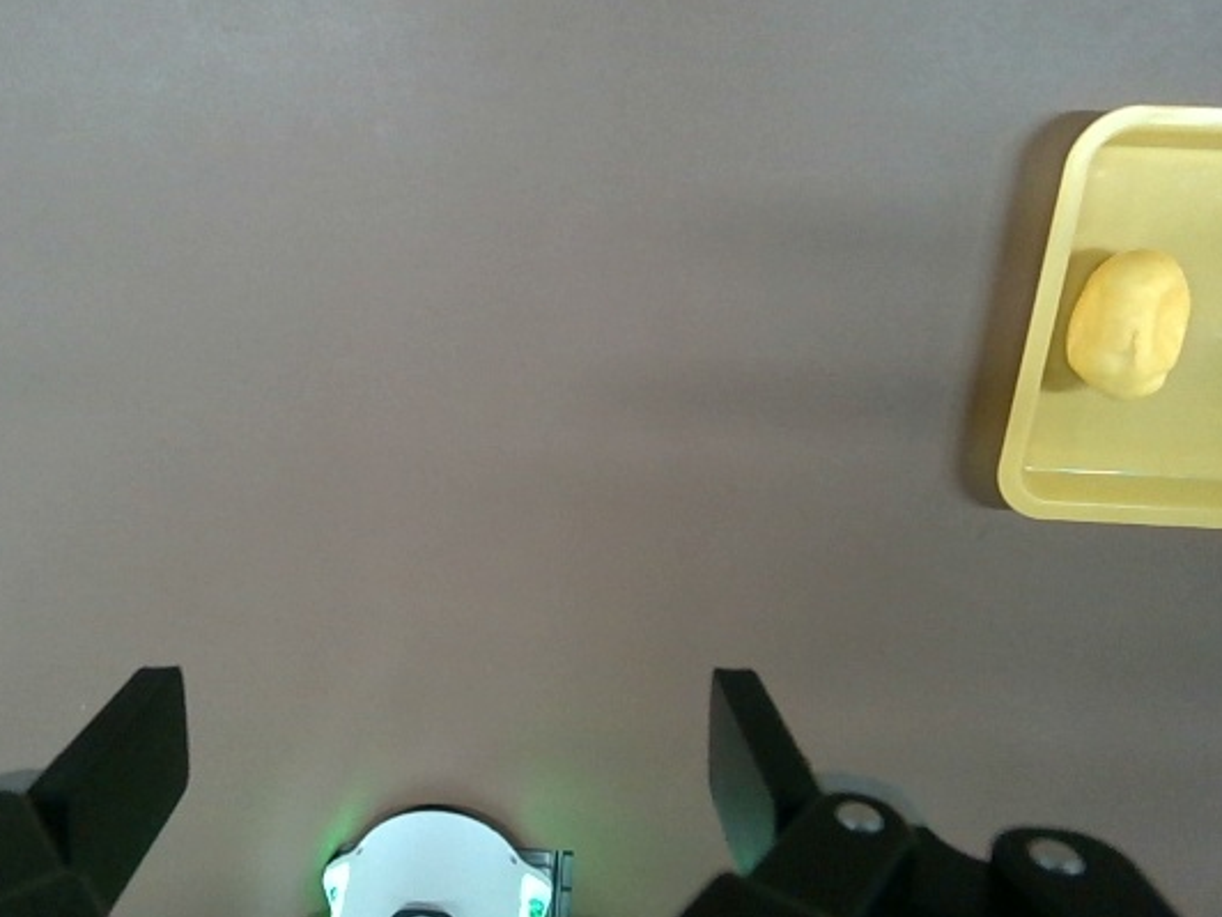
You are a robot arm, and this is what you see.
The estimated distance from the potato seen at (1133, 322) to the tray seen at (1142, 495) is 131 millimeters.
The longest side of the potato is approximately 88 millimeters.
